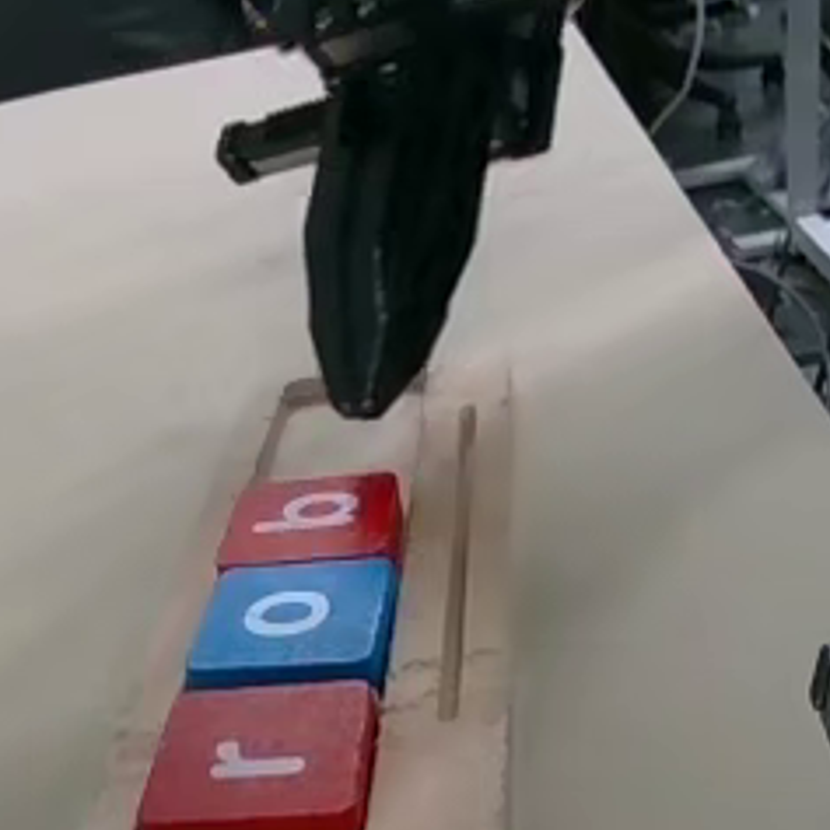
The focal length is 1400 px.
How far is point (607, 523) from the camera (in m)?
0.268
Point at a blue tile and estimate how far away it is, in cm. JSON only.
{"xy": [281, 621], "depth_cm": 22.3}
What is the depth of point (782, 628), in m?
0.230
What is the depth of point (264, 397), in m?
0.348
